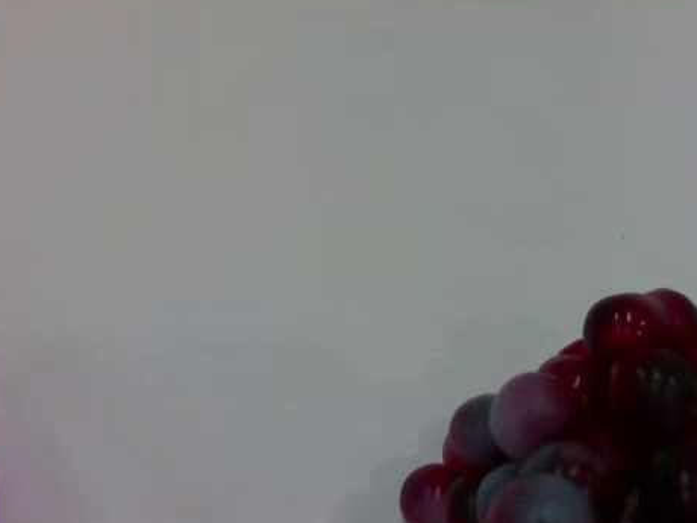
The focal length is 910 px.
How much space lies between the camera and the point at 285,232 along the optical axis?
1.115ft

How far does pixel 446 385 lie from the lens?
0.930 ft

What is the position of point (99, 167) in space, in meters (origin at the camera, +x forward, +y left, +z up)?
(0.368, 0.101, 0.038)

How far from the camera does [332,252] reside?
13.05 inches

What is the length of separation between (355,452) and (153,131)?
0.187m

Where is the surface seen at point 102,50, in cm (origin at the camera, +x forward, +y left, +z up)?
(43.7, 11.8, 10.1)

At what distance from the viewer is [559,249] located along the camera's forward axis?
33.6cm

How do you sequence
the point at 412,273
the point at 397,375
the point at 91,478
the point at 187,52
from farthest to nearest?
the point at 187,52 > the point at 412,273 > the point at 397,375 > the point at 91,478

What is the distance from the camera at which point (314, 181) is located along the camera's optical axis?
364 millimetres

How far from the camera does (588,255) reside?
1.095 feet

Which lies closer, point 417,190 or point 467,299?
point 467,299

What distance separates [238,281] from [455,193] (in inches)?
3.80

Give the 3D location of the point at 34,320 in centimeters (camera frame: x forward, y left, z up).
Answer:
(30.0, 10.4, -2.0)

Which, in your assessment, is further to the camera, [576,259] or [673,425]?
[576,259]

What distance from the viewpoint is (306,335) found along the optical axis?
298 millimetres

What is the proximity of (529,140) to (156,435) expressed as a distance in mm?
208

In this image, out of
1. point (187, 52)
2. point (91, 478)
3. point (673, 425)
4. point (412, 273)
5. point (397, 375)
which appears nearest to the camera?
point (673, 425)

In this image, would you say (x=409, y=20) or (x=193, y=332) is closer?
(x=193, y=332)

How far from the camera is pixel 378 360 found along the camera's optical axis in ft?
0.953

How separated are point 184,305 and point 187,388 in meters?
0.038

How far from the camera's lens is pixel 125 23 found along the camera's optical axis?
0.456 metres

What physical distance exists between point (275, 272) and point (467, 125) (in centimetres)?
12.4

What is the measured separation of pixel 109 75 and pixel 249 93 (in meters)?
0.066
